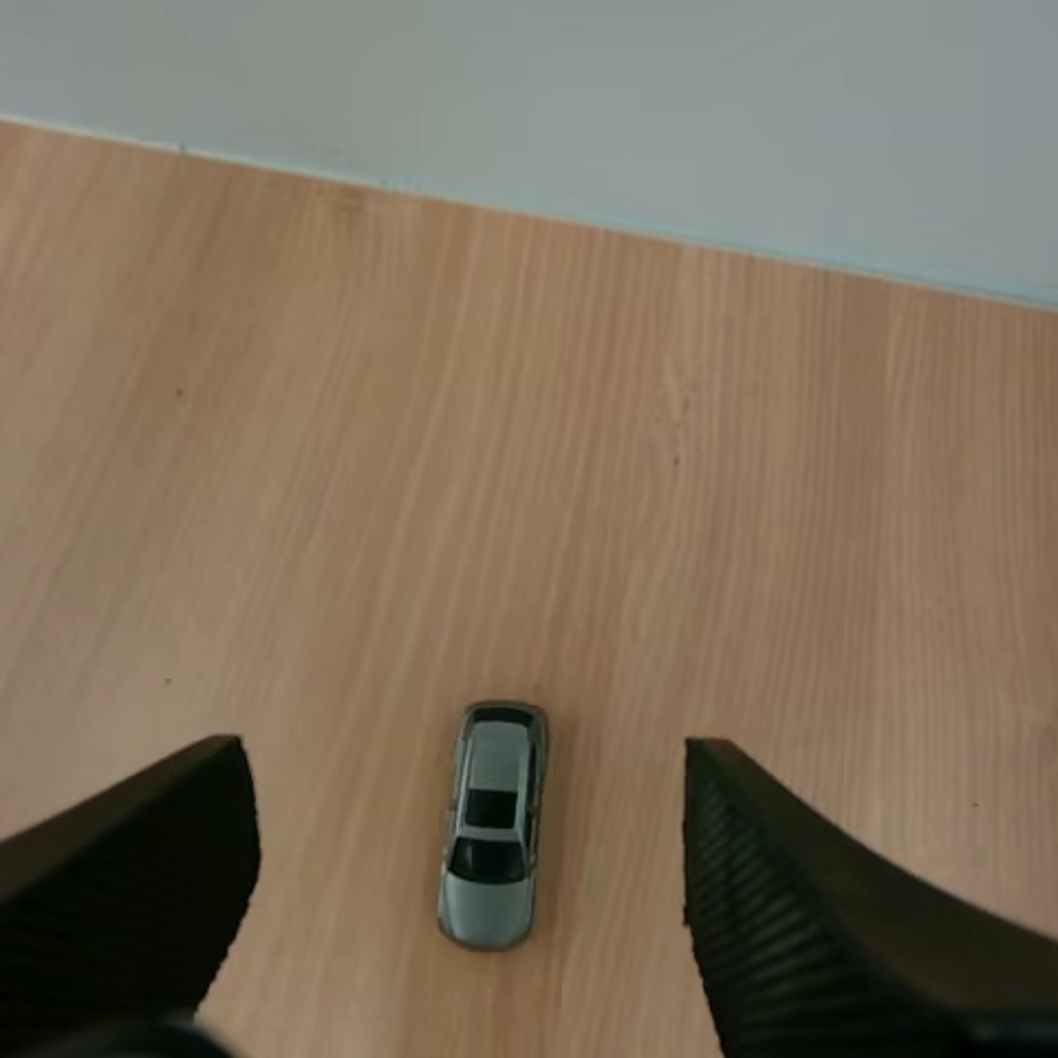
Q1. To grasp the car near [501, 750], what opening width is needed?
A1. 1.0 inches

Q2. Estimate depth: the car near [501, 750].
[a] 9.5 inches [b] 15.1 inches
A2. a

Q3. Length of the car near [501, 750]?
[a] 1.9 inches [b] 2.6 inches [c] 1.3 inches
A3. b

